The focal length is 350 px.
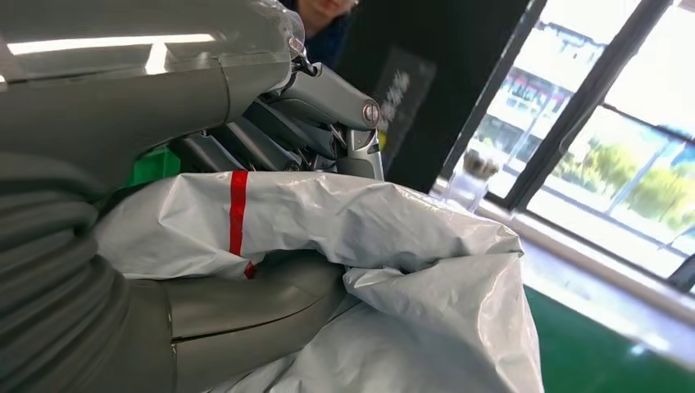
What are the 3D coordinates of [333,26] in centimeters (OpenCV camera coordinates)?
(-3.8, -42.7, 89.9)

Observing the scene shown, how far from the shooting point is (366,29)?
30.8cm

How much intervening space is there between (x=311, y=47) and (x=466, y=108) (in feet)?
2.426

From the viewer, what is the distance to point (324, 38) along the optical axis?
0.919 metres

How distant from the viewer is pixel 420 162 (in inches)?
12.89

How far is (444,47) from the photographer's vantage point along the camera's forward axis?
0.293 meters

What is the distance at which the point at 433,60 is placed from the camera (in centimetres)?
29.8

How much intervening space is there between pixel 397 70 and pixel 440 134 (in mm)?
68

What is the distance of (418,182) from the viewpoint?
334 millimetres

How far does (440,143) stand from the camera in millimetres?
316

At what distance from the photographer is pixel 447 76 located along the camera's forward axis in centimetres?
29.8

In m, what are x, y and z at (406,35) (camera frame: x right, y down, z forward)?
(0.049, -0.135, 0.300)

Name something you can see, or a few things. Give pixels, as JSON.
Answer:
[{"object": "package", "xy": [385, 237]}]
